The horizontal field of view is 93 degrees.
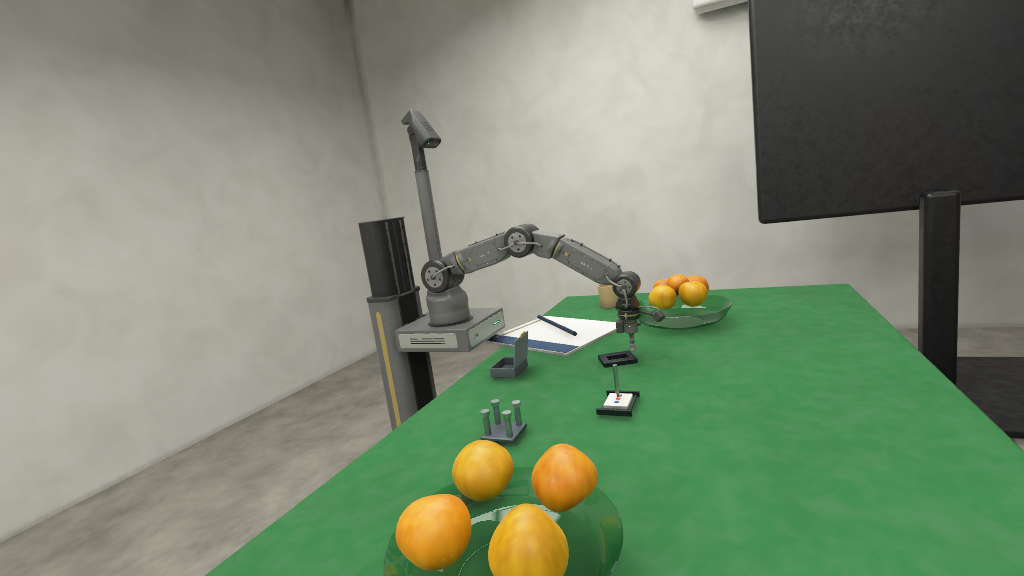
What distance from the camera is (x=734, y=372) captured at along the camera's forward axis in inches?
49.76

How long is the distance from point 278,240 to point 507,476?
373.9cm

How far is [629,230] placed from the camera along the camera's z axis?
4.169 m

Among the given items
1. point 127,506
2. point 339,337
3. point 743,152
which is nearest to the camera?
point 127,506

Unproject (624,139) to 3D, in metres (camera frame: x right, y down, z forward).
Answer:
(0.921, -1.216, 4.028)

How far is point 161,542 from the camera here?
2194 mm

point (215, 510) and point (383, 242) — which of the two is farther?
point (215, 510)

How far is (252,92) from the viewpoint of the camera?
148.06 inches

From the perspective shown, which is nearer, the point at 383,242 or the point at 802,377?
the point at 802,377

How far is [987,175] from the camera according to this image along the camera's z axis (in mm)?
2387

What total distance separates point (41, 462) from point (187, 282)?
1.208 m

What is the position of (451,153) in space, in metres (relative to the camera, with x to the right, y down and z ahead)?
(-0.575, -1.278, 4.676)

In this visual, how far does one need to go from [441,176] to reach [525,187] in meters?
0.883

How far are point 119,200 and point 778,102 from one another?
3.799 metres

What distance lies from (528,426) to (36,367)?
112.17 inches

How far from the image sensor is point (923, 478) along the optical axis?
76.5 cm

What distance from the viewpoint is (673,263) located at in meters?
4.083

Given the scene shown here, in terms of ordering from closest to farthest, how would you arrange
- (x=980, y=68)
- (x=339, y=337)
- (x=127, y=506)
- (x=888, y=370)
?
(x=888, y=370) → (x=980, y=68) → (x=127, y=506) → (x=339, y=337)

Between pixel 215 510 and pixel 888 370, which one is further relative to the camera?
pixel 215 510

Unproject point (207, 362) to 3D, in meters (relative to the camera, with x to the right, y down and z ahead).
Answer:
(-2.064, 0.505, 3.336)

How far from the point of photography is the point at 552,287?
4.558 m

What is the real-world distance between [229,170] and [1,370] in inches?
69.28

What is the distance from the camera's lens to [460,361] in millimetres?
4191
